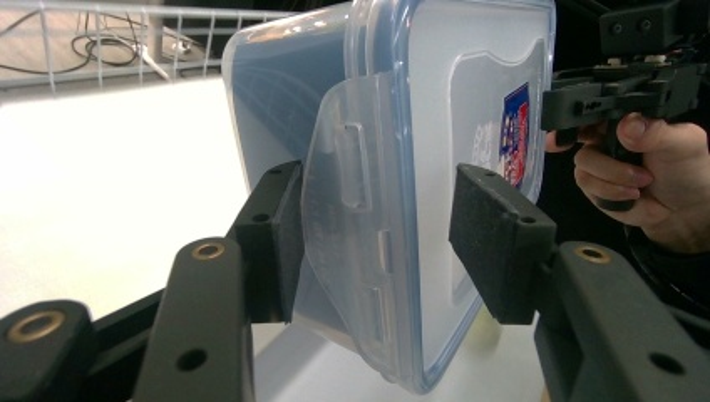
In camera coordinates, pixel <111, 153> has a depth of 46cm.
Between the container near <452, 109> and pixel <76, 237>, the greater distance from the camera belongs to pixel <76, 237>.
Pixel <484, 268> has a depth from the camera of 9cm.
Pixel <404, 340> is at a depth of 14cm.
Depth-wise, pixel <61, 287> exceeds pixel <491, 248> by 23cm.
